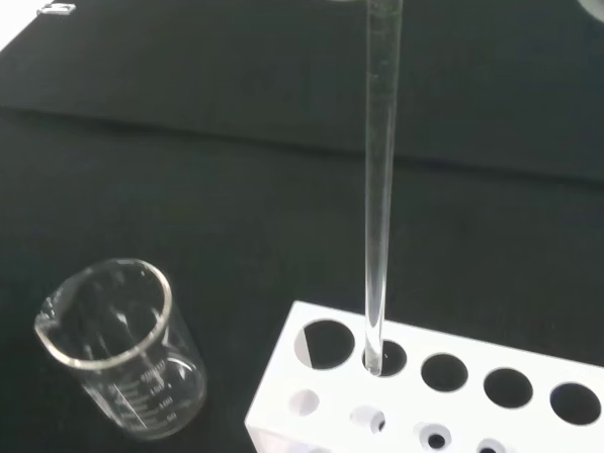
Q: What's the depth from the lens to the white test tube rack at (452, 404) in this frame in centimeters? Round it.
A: 28
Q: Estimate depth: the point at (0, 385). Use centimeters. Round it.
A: 42
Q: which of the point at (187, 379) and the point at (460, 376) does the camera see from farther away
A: point at (187, 379)
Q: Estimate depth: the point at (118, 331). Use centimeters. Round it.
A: 38
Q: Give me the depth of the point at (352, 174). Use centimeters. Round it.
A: 52
